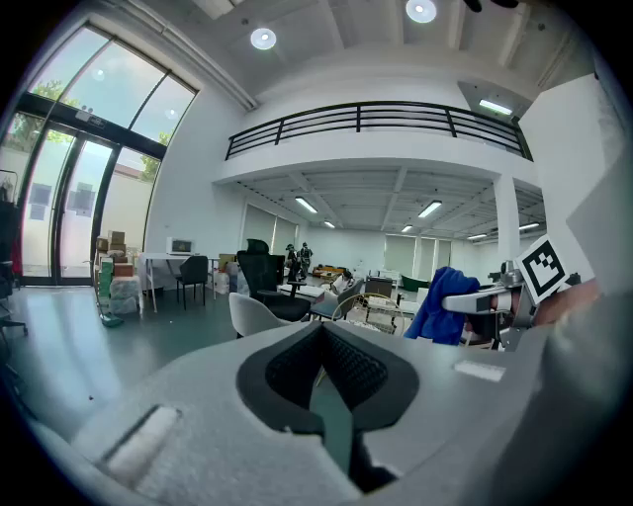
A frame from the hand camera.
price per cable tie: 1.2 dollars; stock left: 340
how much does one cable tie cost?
one cable tie costs 1.2 dollars.

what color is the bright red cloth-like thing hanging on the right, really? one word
blue

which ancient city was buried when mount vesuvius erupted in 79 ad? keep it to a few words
pompeii, in roman italy

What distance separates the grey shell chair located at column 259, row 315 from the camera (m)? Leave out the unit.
0.67

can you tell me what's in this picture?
it's a fisheye view of a big white workshop-like room with tall glass doors, chairs, cluttered tables and an upper balcony, with a gripper in the foreground.

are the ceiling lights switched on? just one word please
yes

